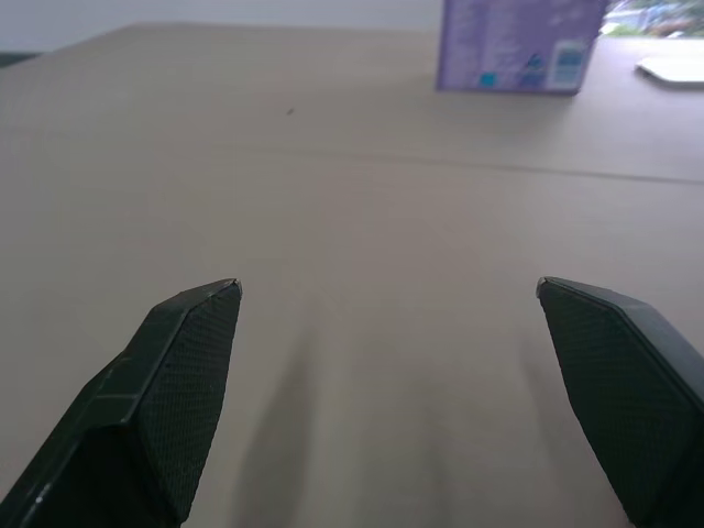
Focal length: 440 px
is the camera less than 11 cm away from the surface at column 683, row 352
Yes.
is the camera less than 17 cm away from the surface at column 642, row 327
Yes.
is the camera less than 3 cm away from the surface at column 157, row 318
No.
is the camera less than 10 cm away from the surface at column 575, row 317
Yes.
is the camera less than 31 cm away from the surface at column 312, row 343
Yes.
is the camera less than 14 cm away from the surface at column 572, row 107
No.
